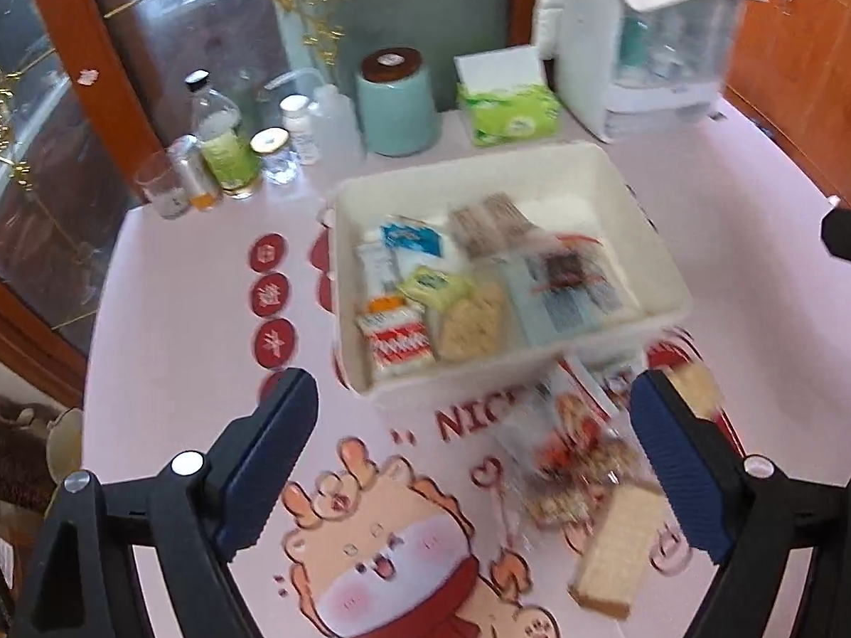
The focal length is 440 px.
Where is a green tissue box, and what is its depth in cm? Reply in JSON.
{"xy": [507, 103], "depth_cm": 58.4}
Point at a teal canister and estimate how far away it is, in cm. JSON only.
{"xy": [399, 103], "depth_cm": 54.3}
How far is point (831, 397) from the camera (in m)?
0.360
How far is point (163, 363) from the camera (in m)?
0.419
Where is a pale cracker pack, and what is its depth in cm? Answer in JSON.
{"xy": [472, 321], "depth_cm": 41.7}
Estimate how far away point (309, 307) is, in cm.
46.5
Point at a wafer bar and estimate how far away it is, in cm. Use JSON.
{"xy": [614, 548], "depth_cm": 29.2}
